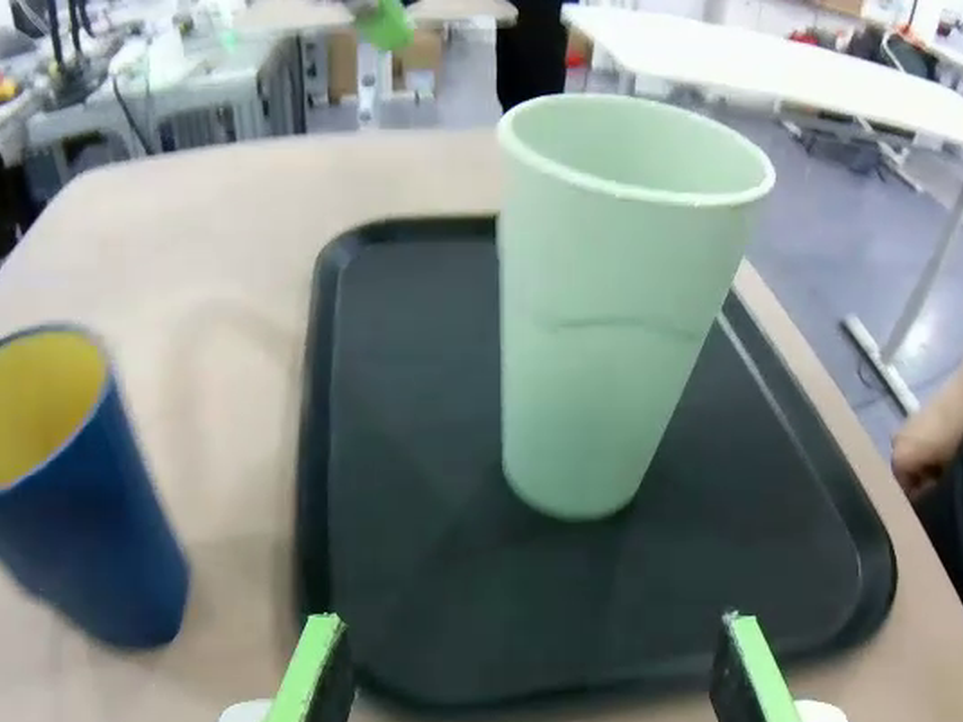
Operator: Of the tray and the blue mug, which has the smaller depth?
Robot: the blue mug
Operator: Before I do anything, I need to know how wide the mint-green tumbler is. Report lengths in cm.
Robot: 7.4 cm
